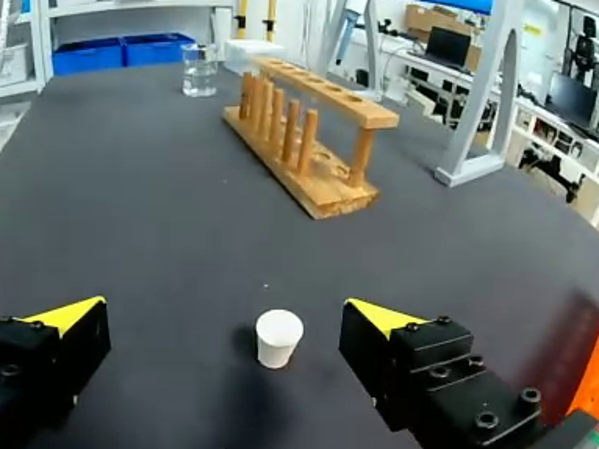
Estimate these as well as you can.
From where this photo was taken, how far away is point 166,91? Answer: Around 50.7cm.
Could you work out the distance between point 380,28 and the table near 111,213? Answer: Around 258.5cm.
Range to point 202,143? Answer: Around 35.2cm.
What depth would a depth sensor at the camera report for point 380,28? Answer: Around 218.8cm.
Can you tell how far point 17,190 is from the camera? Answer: Around 22.4cm.
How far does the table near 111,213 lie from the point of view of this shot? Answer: Around 22.9cm.
